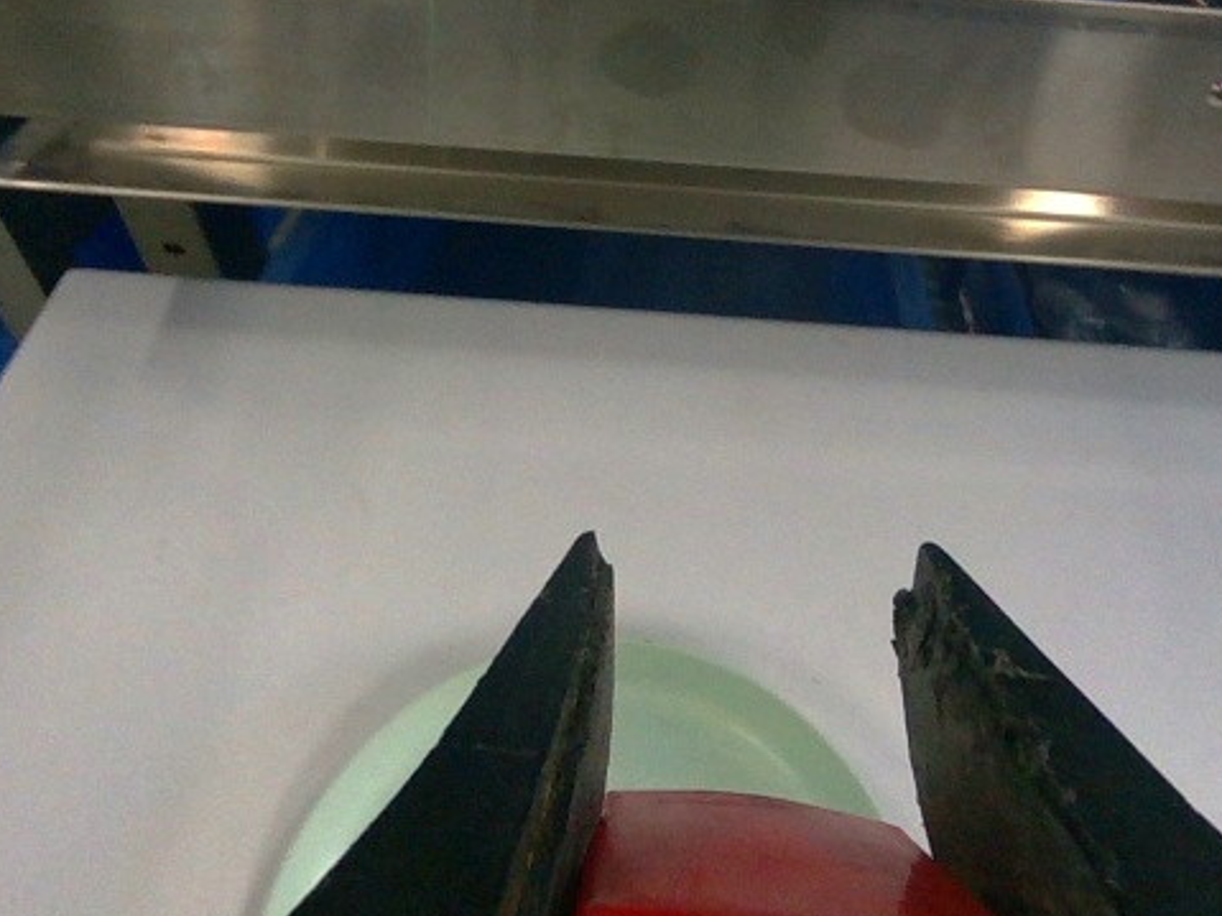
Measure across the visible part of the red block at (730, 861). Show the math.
Actual size ≈ 2.8 cm
Edge pixels: (588, 861), (929, 861)
Size in pixels = 929 − 588 = 341 px
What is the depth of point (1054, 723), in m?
0.072
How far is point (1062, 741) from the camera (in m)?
0.071
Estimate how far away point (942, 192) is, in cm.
36.5
